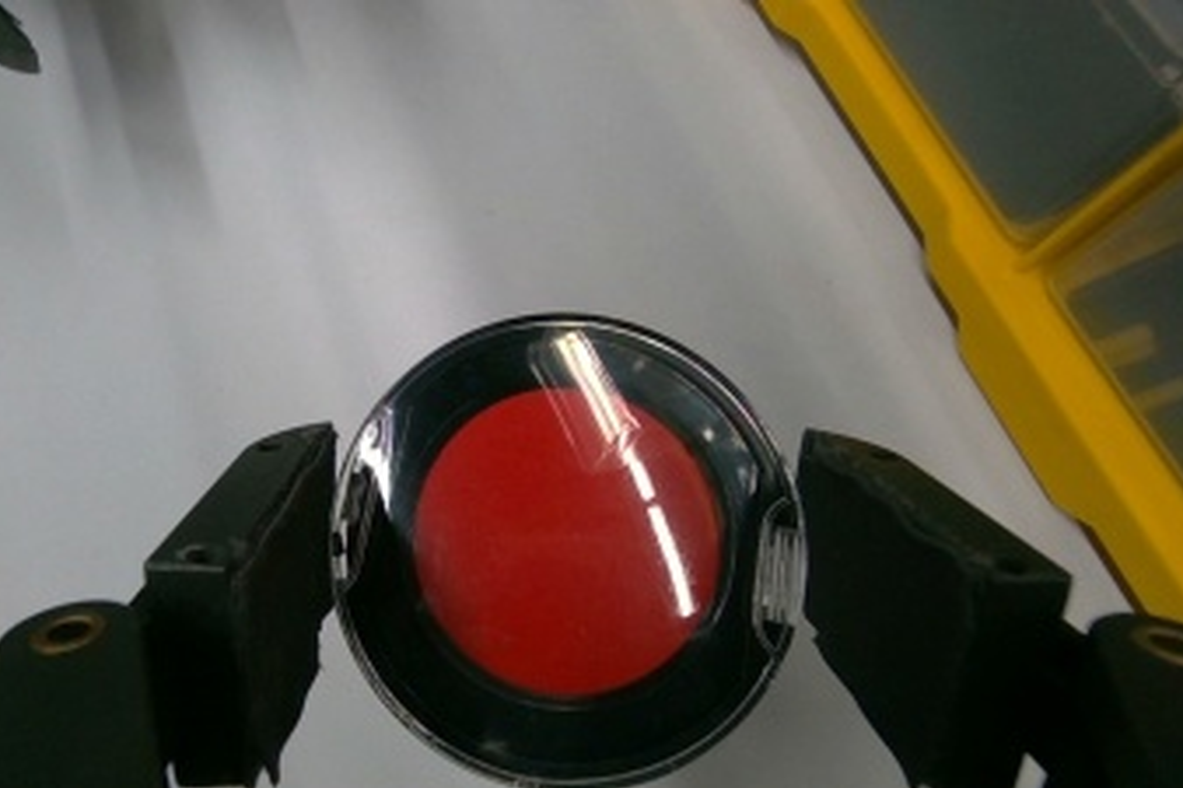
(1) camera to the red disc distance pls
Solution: Depth: 0.083 metres.
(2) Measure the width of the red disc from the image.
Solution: 0.033 metres
